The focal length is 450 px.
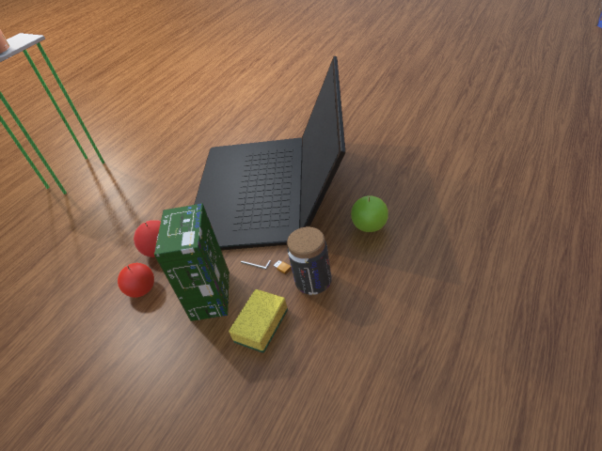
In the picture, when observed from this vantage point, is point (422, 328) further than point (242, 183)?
No

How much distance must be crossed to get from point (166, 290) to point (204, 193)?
0.254 metres

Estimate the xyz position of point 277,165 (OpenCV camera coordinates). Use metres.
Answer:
(-0.052, -0.134, 1.001)

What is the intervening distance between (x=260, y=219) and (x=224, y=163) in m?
0.225

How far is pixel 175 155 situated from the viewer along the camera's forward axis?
1.114 m

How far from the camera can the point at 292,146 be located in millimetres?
1051

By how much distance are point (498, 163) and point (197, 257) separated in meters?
0.648

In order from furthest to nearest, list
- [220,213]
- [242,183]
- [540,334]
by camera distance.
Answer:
[242,183] > [220,213] > [540,334]

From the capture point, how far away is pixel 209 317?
2.425 ft

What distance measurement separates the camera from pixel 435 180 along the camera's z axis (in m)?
0.911

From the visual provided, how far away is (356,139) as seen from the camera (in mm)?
1054

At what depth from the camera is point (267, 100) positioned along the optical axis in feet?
4.111

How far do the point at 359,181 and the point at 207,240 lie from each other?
0.387 metres

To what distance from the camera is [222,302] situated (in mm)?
717

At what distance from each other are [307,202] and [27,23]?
203.7 centimetres

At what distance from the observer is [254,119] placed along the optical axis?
1.185 meters

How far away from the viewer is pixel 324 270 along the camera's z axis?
71.4 cm

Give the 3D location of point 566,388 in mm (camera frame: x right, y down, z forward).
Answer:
(346, 213, 583)

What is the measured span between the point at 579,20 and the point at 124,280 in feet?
4.784

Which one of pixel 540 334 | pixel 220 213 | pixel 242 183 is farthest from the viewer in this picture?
pixel 242 183

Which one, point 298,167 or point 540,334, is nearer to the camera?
point 540,334

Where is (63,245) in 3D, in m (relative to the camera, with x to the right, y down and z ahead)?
(-0.492, 0.042, 0.927)
